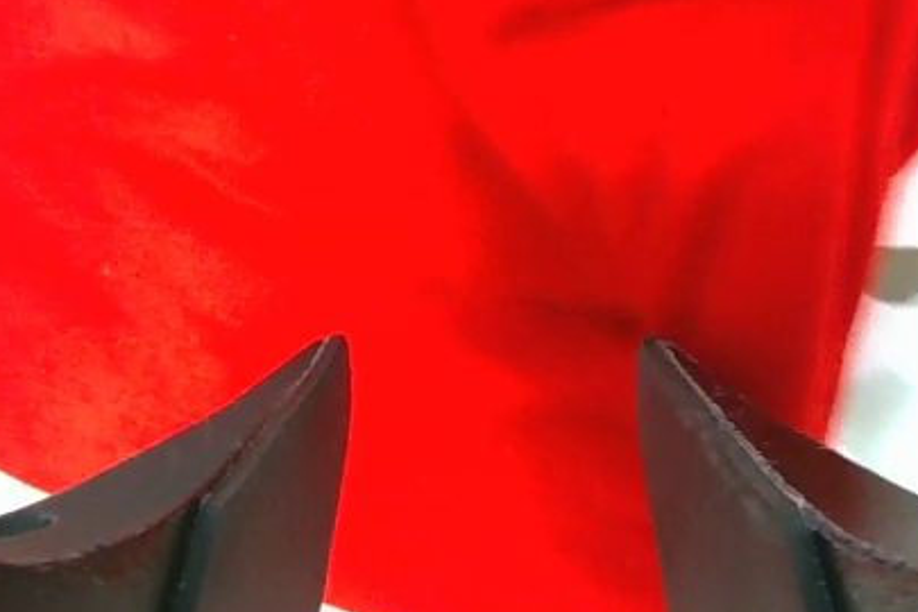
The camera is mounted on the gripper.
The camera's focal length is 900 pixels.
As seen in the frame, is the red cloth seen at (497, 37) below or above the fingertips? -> above
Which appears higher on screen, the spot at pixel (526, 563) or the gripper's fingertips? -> the gripper's fingertips
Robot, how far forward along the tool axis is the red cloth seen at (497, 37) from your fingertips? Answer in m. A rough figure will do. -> 0.04 m
